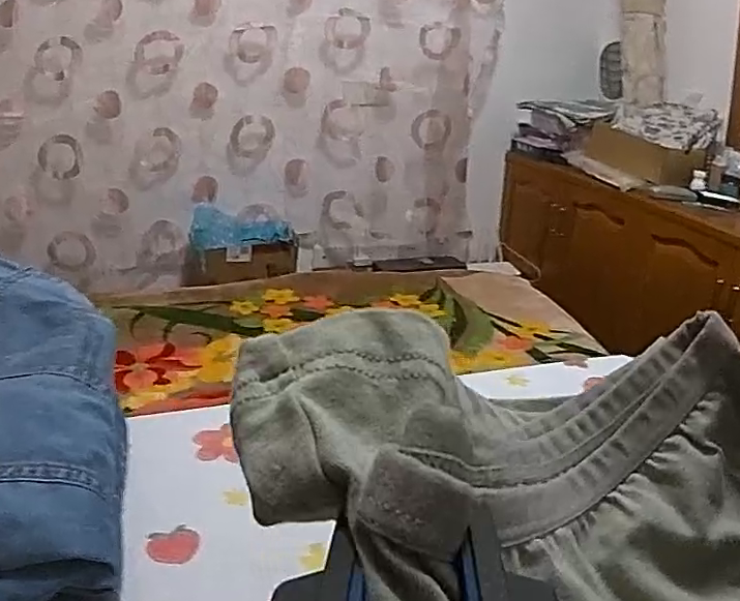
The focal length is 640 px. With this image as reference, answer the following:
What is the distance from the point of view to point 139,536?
1.150ft

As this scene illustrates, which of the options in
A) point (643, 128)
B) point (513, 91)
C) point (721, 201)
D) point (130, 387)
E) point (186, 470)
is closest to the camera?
point (186, 470)

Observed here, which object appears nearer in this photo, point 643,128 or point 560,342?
point 560,342

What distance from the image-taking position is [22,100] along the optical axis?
170.6cm

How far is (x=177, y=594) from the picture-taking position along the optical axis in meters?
0.309

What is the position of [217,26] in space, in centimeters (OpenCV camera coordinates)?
(-48.4, -87.2, 185.7)

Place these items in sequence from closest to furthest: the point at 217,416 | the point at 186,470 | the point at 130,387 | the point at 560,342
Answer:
the point at 186,470
the point at 217,416
the point at 130,387
the point at 560,342

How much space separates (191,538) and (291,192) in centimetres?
184.7

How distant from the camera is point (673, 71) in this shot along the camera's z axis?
2.018m

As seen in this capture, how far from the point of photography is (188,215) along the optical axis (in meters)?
2.033

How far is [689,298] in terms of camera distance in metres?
1.613

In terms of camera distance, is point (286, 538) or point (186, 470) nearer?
point (286, 538)

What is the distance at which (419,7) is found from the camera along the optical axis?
6.676ft

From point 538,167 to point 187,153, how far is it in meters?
1.187

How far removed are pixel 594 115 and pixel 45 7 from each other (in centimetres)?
185.2

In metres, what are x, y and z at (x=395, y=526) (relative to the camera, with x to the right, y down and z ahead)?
(0.004, 0.036, 0.097)

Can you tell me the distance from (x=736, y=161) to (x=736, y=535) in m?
2.012

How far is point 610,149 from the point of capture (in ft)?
6.382

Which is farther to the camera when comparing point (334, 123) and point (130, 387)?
point (334, 123)

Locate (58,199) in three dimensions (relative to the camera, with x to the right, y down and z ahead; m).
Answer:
(-0.989, -0.343, 1.857)

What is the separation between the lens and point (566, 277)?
210.8 cm

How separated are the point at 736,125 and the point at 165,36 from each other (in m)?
1.843

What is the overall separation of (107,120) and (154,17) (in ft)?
1.156
